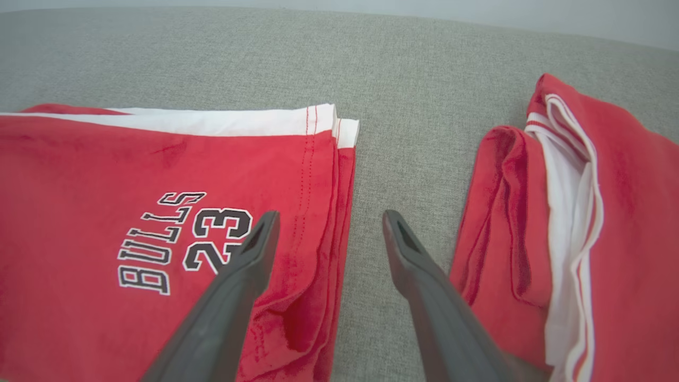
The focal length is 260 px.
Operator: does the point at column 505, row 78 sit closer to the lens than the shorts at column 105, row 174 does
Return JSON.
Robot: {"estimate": false}
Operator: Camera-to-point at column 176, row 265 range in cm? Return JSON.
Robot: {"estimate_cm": 13}
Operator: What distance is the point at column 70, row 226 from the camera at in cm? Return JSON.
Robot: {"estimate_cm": 14}
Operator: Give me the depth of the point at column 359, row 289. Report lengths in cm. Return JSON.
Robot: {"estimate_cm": 13}
